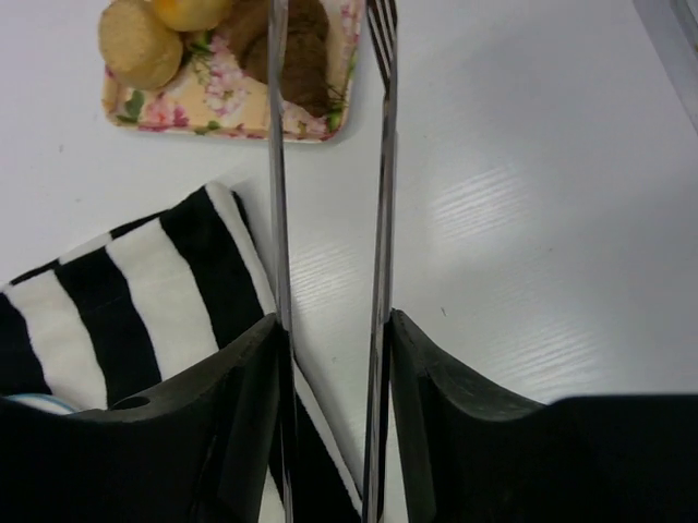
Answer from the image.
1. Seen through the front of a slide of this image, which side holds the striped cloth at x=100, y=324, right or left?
left
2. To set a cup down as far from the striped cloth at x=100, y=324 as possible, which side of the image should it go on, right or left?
right
